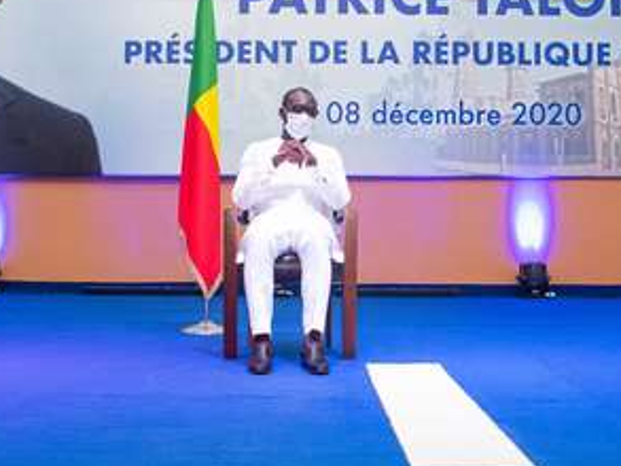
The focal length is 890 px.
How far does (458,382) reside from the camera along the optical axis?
323 centimetres

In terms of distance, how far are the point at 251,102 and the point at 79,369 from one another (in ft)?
10.7

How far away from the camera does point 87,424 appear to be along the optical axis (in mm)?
2529

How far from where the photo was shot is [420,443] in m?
2.34

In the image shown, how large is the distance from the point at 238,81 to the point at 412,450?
442 centimetres

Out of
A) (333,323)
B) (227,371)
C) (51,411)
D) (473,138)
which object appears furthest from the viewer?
(473,138)

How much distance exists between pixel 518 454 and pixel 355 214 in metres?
1.72

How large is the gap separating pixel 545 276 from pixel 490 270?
0.39 meters

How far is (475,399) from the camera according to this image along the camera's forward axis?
115 inches

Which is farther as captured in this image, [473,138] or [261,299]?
[473,138]

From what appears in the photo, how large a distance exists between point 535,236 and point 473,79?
1201 mm

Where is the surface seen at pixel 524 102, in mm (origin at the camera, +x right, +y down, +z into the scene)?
(1509, -920, 6299)

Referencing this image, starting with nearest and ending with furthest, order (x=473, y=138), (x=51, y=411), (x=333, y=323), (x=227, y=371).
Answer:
1. (x=51, y=411)
2. (x=227, y=371)
3. (x=333, y=323)
4. (x=473, y=138)

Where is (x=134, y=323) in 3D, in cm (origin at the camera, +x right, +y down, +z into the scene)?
(-96, 49, 485)

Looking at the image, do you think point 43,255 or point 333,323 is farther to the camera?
point 43,255

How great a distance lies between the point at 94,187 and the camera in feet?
21.0

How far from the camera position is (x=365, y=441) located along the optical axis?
7.74 feet

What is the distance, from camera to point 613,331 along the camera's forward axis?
4.64 meters

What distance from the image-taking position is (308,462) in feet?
7.02

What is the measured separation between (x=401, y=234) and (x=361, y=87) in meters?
1.08

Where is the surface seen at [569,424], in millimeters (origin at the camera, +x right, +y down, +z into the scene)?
(738, 548, 2564)

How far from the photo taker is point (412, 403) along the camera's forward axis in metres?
2.84
